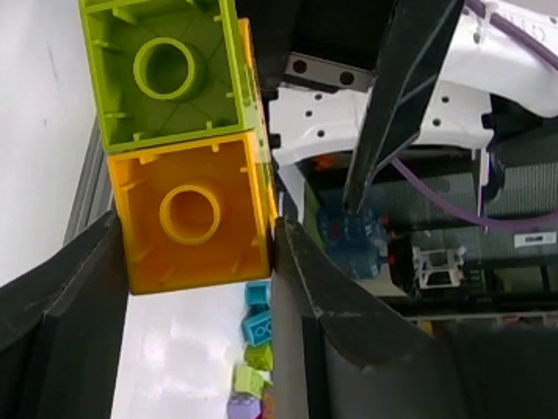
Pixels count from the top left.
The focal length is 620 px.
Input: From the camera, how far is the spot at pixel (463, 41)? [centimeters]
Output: About 40.4 cm.
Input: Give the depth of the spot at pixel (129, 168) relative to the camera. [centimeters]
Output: It's 13.1 cm away.
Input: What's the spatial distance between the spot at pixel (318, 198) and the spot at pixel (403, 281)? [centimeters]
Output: 93.9 cm or so.
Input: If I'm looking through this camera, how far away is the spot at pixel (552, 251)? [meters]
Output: The depth is 5.276 m.
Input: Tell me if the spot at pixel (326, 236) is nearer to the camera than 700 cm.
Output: yep
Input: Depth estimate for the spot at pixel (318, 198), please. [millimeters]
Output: Somewhere near 4681 mm.
